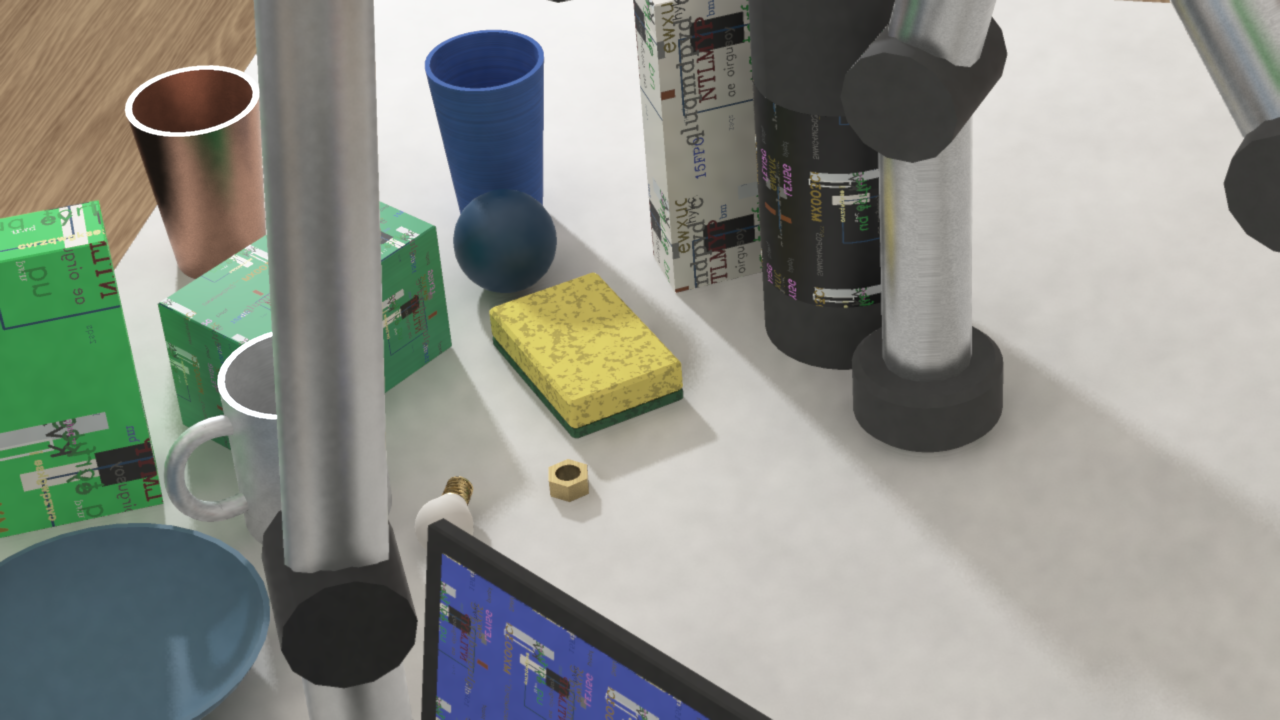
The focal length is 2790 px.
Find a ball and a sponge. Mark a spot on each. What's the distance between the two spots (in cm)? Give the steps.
Ball: pixel (505, 241), depth: about 149.6 cm
Sponge: pixel (586, 355), depth: about 144.2 cm
Gap across the image: about 7.6 cm
Depth gap = 149.6 - 144.2 = 5.4 cm
Straight-line distance = sqrt(gap across the image^2 + depth gap^2) = sqrt(7.6^2 + 5.4^2) = 9.3 cm
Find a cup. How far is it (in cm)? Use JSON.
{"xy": [202, 161], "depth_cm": 150.6}
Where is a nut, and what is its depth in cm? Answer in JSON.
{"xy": [564, 483], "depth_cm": 138.1}
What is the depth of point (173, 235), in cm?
155.1
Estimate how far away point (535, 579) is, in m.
1.023
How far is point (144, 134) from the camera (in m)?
1.502
